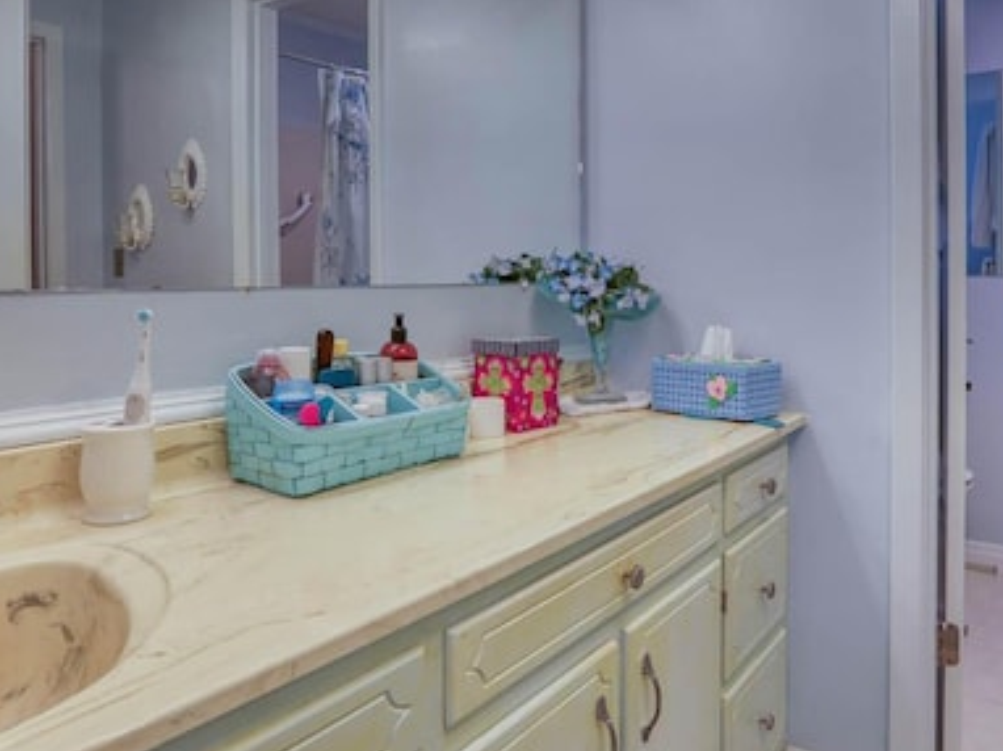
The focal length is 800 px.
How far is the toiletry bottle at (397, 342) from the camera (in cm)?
147.2
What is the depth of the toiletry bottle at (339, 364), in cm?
137.3
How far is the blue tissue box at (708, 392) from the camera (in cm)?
170.9
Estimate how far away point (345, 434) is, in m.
1.179
